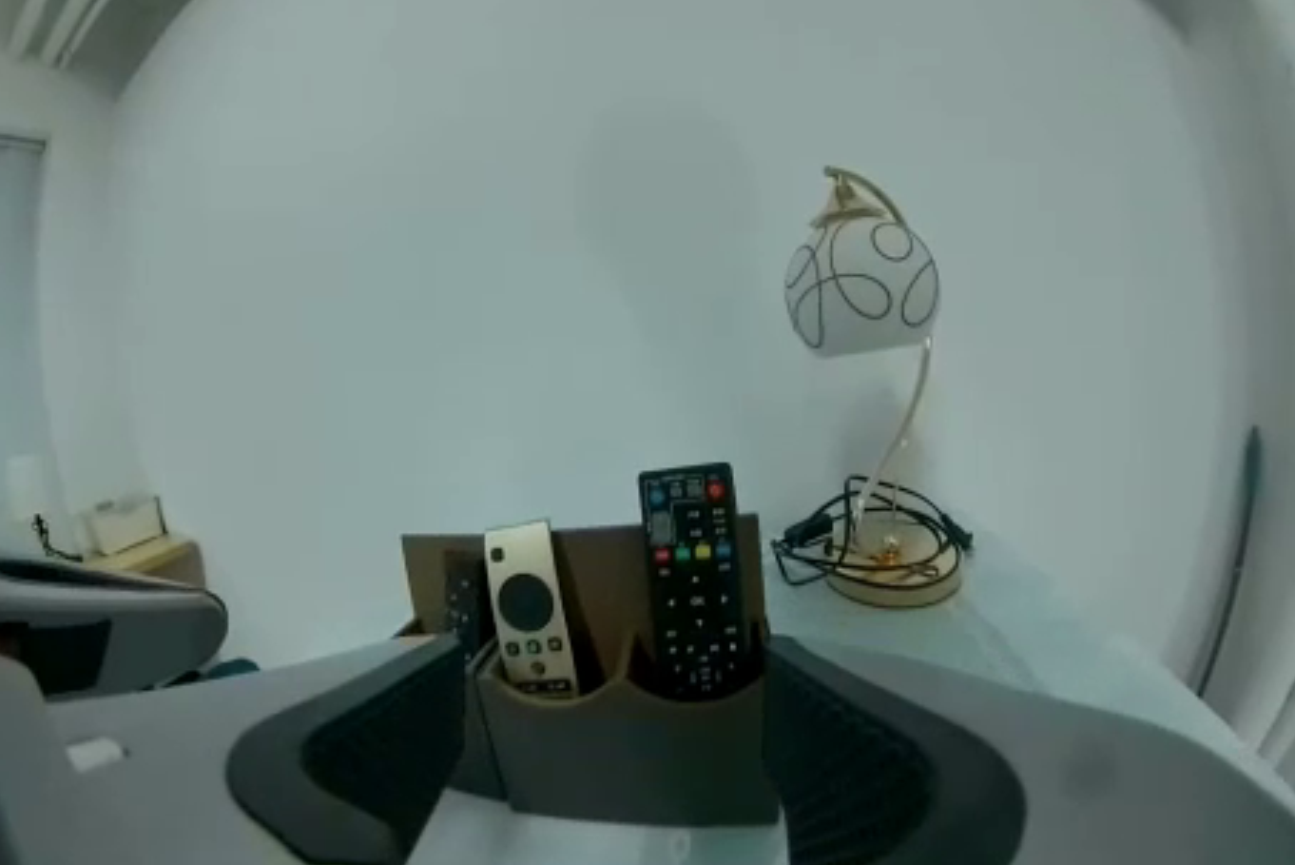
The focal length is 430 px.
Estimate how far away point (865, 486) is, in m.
0.380
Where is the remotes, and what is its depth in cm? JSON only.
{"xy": [686, 569], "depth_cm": 21.4}
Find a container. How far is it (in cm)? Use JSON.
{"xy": [628, 769], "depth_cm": 19.8}
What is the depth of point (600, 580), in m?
0.249
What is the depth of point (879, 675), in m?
0.062
